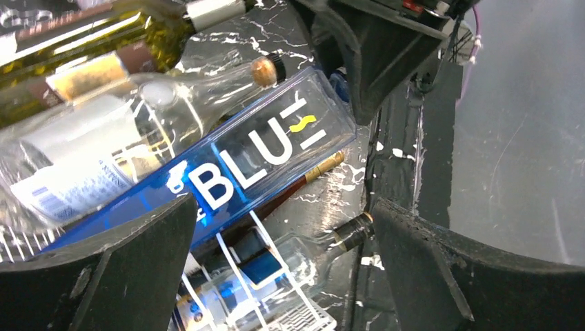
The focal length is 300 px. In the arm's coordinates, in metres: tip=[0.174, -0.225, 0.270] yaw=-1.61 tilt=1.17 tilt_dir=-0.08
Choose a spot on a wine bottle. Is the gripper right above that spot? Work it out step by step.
Wine bottle: pixel (86, 148)
Going straight down, the gripper lands at: (265, 237)
Gap right in the image ≈ -0.140 m
Gap up in the image ≈ 0.051 m
Image right, in the arm's axes = (cos(yaw), sin(yaw)) = (cos(-1.61), sin(-1.61)) = (-0.039, -0.999)
Image up, in the arm's axes = (-sin(yaw), cos(yaw)) = (0.999, -0.039)
Move = gap right · image right + gap up · image up = -0.140 · (-0.039, -0.999) + 0.051 · (0.999, -0.039) = (0.056, 0.138) m
New position = tip + move = (0.174, -0.225) + (0.056, 0.138) = (0.230, -0.087) m
Length of the move = √(0.056² + 0.138²) = 0.149 m
Lined up (within 0.02 m)? 0.149 ≥ 0.02, so no
